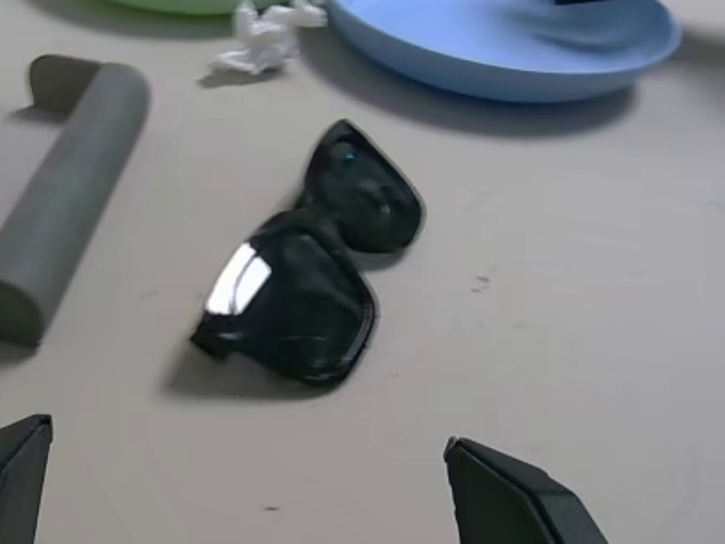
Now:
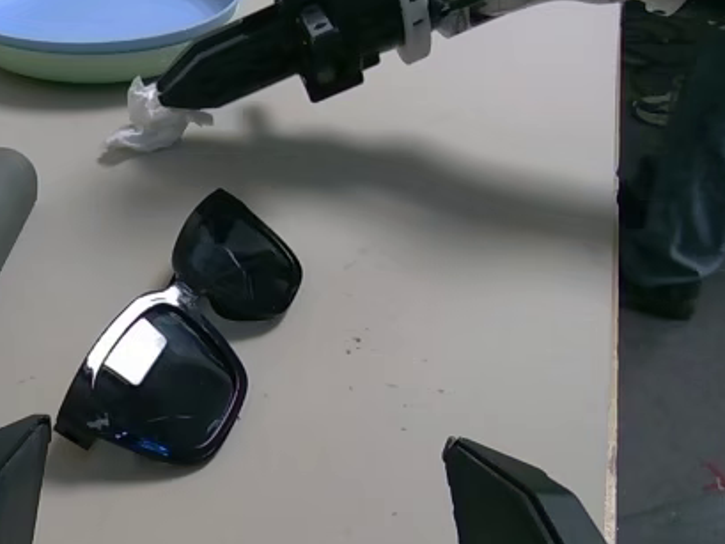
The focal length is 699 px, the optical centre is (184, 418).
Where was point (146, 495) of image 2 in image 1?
[274, 414]
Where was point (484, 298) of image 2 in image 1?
[614, 247]
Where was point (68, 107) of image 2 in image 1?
[172, 33]
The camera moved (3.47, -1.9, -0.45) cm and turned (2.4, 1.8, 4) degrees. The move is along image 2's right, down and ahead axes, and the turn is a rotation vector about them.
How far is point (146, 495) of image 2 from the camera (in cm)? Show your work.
Same point in image 1: (274, 414)
Lens distortion: small
With the camera's turn undone = (274, 414) rotated by (-2.4, -1.8, -4) degrees = (252, 438)
Disparity in x = 252 − 146 = 106 px
Pixels from centre = 252 − 184 = 68 px
Depth = (focal length × move right − pixels from centre × move ahead) / disparity = (699 × 3.47 − 68 × (-0.45)) / 106 = (2425.53 − (-30.6)) / 106 = 2456.13 / 106 = 23.2 cm
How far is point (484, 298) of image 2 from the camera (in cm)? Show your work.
Same point in image 1: (614, 247)
Lens distortion: small
With the camera's turn undone = (614, 247) rotated by (-2.4, -1.8, -4) degrees = (569, 253)
Disparity in x = 569 − 484 = 85 px
Pixels from centre = 569 − 184 = 385 px
Depth = (focal length × move right − pixels from centre × move ahead) / disparity = (699 × 3.47 − 385 × (-0.45)) / 85 = (2425.53 − (-173.25)) / 85 = 2598.78 / 85 = 30.6 cm
